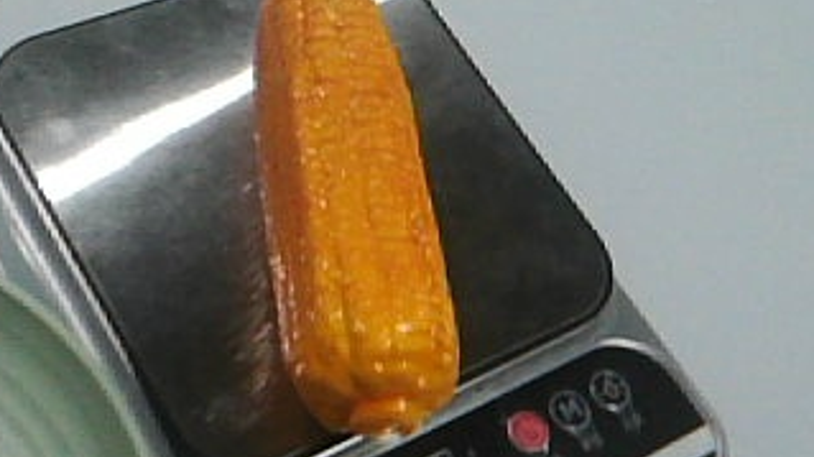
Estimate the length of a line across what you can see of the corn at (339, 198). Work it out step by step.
Physical size ~ 4.0 cm
Opposite edges: (266, 210), (427, 185)
Size in the image = sqrt((427 - 266)**2 + (210 - 185)**2) = 163 px
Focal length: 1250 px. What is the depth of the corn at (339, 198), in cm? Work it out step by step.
Depth = focal length * physical size / size in the image = 1250 * 4.0 / 163 = 30.7 cm
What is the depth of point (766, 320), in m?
0.399
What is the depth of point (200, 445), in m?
0.297
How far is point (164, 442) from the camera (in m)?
0.310
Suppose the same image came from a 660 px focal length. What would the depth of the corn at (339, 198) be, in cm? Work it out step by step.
Depth = focal length * physical size / size in the image = 660 * 4.0 / 163 = 16.2 cm
